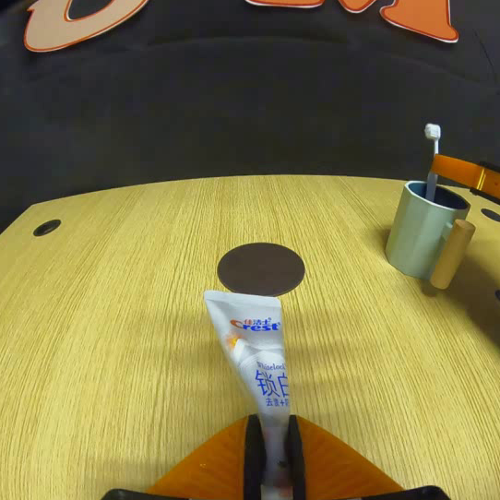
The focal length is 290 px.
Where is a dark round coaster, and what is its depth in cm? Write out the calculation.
Location: (262, 267)
Endpoints: (218, 269), (303, 269)
Apparent span = 303 − 218 = 85 px
True span ≈ 10.2 cm
Depth = focal length × true span ÷ apparent span = 290 × 10.2 ÷ 85 = 34.8 cm
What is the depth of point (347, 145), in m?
0.55
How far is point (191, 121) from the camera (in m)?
0.47
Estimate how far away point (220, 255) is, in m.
0.37
